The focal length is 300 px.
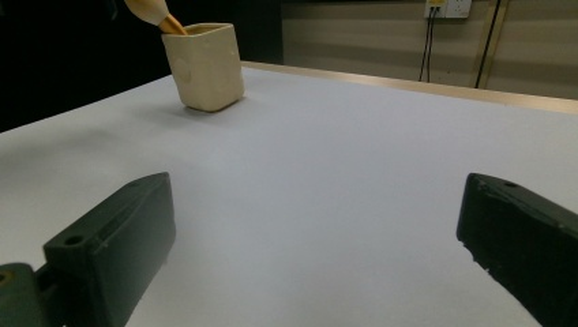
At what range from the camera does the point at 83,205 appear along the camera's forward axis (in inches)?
11.00

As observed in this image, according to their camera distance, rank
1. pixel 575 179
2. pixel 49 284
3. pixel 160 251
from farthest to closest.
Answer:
pixel 575 179 → pixel 160 251 → pixel 49 284

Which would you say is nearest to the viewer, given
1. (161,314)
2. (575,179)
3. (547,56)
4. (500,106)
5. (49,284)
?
(49,284)

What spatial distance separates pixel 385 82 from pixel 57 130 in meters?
0.529

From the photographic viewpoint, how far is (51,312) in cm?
5.3

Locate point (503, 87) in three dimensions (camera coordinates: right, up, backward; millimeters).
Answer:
(940, 328, -1281)

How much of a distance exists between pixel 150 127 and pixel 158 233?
377 mm

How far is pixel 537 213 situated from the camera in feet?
0.216

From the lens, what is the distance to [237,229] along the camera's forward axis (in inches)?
9.16

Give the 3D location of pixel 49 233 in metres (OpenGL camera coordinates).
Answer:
(-0.203, -0.060, -0.250)

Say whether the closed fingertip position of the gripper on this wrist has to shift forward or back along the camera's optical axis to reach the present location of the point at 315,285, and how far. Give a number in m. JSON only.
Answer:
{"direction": "forward", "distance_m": 0.074}

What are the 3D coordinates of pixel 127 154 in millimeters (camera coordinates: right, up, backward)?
(-193, 10, -354)

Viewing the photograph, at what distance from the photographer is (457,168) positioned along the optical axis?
10.56 inches

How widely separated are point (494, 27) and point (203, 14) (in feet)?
3.735

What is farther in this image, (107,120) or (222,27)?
(107,120)

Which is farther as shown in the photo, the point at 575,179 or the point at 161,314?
the point at 575,179

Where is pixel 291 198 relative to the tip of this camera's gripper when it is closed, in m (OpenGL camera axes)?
(-0.006, -0.024, -0.146)

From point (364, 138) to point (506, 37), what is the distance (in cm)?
126.4

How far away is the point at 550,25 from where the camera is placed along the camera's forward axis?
110.3 cm

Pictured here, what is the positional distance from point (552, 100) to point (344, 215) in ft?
1.275

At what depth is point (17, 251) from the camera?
23.7cm

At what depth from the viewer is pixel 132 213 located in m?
0.068

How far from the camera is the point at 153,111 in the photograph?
18.34 inches

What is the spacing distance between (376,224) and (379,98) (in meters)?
0.247

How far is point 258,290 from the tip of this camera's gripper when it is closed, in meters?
0.109

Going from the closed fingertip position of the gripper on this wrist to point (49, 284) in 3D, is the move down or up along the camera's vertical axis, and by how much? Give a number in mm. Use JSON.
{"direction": "down", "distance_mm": 16}

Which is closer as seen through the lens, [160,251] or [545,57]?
[160,251]
